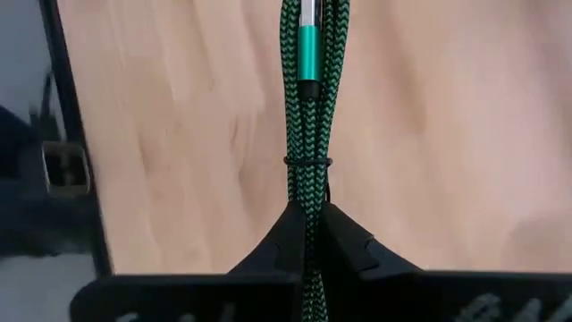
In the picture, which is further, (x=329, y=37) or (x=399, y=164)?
(x=399, y=164)

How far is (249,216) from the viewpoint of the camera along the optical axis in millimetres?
276

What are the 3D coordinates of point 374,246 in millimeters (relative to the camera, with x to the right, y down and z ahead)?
(22, 21, 71)

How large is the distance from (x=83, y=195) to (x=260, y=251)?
0.291 meters

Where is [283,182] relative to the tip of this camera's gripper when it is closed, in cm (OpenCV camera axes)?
(-1.1, 0.0, 16.4)

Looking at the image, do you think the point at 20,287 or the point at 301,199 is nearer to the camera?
the point at 301,199

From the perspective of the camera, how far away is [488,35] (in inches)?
10.24

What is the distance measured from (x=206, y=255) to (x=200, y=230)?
2.5cm

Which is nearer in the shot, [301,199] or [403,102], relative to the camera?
[301,199]

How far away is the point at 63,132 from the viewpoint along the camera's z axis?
289 mm

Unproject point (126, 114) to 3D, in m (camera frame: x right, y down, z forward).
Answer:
(-0.155, -0.047, 0.285)

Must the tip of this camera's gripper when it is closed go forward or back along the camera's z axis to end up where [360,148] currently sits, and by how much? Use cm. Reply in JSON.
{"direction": "forward", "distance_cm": 15.9}

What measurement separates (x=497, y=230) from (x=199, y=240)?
0.272 meters

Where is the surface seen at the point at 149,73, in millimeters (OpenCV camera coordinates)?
(-132, -87, 285)

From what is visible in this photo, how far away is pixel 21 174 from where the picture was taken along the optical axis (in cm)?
29.2

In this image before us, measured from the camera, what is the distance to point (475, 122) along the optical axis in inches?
10.24

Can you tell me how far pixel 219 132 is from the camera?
0.911 ft

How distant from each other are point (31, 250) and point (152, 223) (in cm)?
12.9

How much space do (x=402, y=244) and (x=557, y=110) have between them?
180mm

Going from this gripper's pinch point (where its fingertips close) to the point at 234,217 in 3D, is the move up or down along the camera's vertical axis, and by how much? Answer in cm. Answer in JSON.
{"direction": "down", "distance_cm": 3.4}

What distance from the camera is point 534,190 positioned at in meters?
0.255

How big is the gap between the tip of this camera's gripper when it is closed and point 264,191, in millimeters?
169

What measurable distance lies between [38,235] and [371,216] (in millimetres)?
327

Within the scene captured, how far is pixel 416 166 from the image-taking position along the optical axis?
26.4 centimetres

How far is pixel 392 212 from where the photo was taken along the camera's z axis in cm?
26.5
